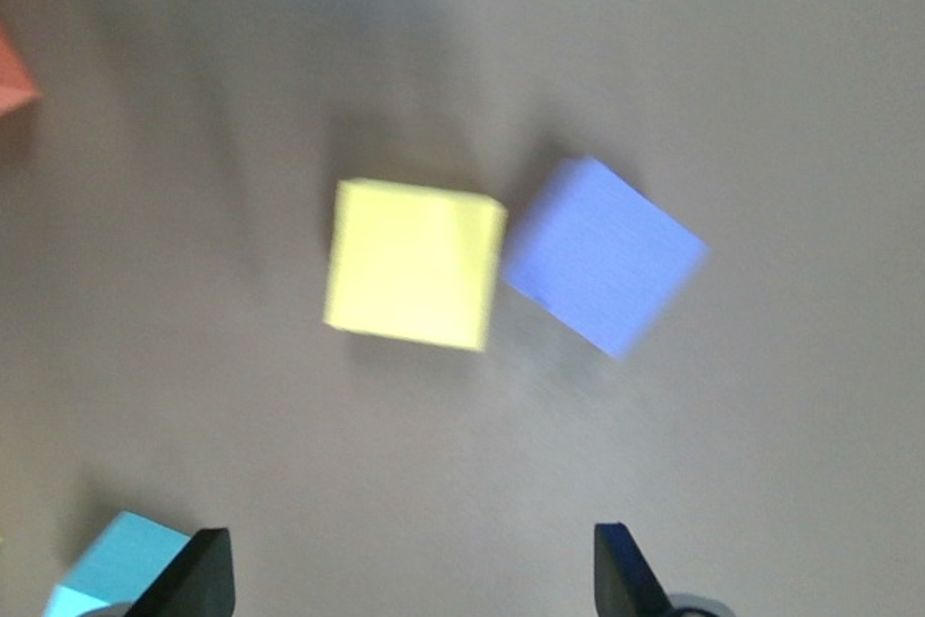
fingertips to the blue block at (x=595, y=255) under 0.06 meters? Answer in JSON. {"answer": false}
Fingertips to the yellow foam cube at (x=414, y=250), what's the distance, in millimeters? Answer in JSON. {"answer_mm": 116}
